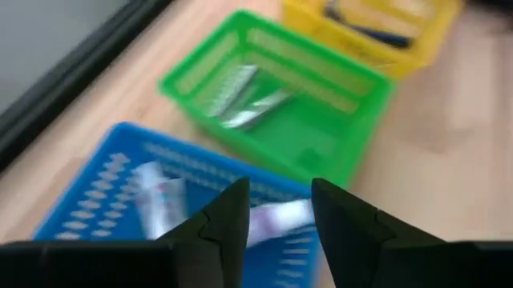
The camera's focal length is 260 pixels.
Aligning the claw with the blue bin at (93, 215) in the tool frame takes 11.8 cm to the left and 4.5 cm down.
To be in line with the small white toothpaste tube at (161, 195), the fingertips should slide 8.5 cm to the left.
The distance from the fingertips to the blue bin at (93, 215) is 13.4 cm.
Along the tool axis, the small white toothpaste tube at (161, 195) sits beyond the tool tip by 7.7 cm.
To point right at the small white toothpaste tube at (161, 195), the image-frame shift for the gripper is down.
